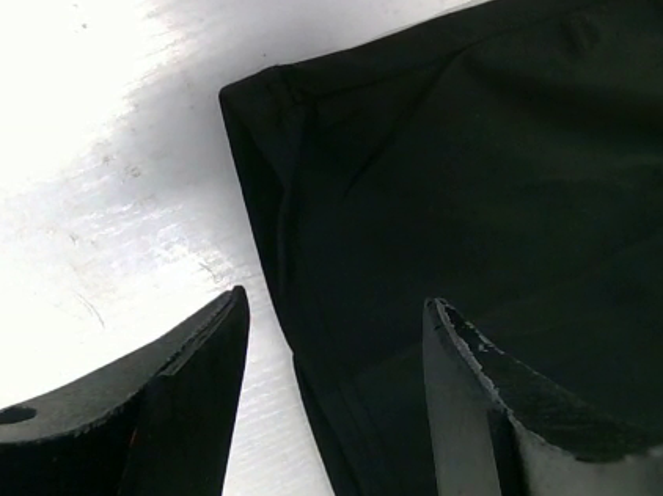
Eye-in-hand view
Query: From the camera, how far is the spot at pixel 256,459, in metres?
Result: 0.241 metres
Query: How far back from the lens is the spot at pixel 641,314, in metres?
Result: 0.248 metres
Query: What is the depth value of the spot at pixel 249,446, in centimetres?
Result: 23.9 centimetres
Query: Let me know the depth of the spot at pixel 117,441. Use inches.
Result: 2.9 inches
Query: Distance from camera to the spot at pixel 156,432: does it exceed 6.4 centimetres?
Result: yep
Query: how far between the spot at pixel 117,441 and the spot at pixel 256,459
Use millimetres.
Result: 178 millimetres
